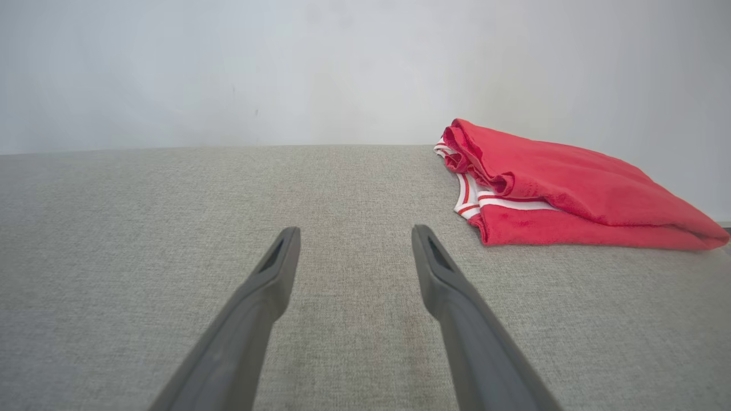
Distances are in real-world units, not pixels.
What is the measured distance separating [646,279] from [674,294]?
17 mm

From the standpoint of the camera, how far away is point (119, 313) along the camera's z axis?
0.482 feet

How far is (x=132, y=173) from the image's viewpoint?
0.278 meters

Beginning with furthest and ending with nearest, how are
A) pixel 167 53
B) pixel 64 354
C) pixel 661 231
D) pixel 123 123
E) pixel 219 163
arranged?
1. pixel 123 123
2. pixel 167 53
3. pixel 219 163
4. pixel 661 231
5. pixel 64 354

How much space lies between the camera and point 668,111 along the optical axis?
512 mm

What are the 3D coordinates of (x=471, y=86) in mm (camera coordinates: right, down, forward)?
(184, -243, 481)

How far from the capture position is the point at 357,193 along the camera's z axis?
24.5 centimetres

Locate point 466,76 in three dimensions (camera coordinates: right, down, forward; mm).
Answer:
(173, -256, 471)

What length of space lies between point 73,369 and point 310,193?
0.587 ft

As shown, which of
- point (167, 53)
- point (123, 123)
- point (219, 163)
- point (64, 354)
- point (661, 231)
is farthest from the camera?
point (123, 123)

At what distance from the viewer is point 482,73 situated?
470mm

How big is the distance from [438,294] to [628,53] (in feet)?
2.142

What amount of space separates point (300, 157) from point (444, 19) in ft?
1.083

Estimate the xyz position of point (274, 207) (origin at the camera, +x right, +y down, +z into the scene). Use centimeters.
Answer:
(-7.3, -1.5, 22.5)

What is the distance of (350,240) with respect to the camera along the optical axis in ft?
0.645

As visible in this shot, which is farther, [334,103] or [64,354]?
[334,103]

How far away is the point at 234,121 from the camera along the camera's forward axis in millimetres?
503

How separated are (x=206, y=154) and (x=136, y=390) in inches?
10.91

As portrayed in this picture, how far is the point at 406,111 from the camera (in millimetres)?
501

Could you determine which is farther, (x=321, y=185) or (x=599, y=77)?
(x=599, y=77)

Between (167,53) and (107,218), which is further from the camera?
(167,53)

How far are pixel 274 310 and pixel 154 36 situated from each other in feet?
1.830

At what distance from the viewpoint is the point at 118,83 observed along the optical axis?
0.458 metres
